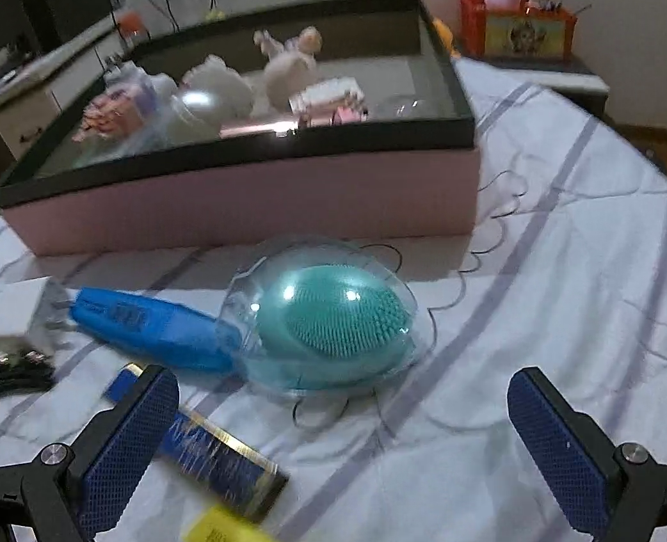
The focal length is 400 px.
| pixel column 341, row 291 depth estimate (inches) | 5.0 |
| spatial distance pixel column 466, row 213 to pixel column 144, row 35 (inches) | 52.9 |
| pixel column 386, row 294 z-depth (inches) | 5.0 |
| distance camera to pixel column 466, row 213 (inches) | 6.2 |
